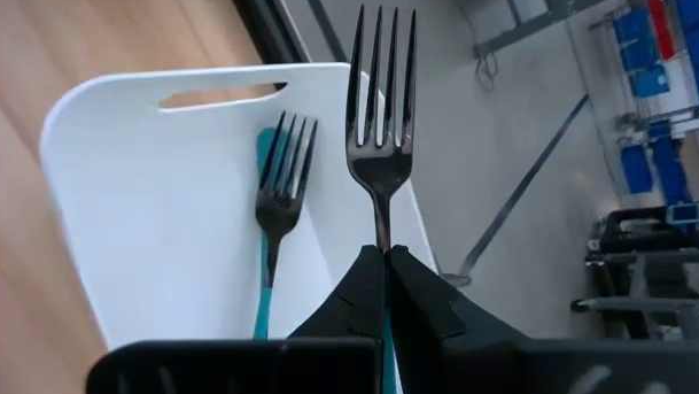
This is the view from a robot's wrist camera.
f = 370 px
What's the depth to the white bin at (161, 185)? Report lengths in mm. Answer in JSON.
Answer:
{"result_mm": 182}
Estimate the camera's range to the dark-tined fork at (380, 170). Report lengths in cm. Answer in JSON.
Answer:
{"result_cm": 11.3}
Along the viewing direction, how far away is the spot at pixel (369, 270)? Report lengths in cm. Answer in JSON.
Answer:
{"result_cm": 8.8}
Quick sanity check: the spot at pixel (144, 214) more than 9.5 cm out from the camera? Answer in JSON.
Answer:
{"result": true}
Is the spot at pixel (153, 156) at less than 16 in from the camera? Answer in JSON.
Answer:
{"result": true}
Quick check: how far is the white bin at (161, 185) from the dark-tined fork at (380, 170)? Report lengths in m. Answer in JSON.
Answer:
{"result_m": 0.123}
